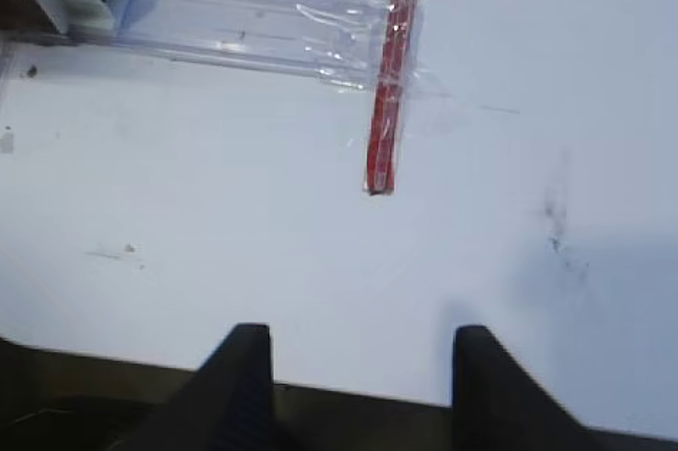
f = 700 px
> My hand camera: how far up or down to the red strip at (390,89) from my aim in inches? Use signs: + is down.
-0.2
> The red strip at (390,89) right of the gripper? Write 1 for yes and 0 for no.
1
> how far till the fingertips are even with the red strip at (390,89)
I need it in inches.
7.3
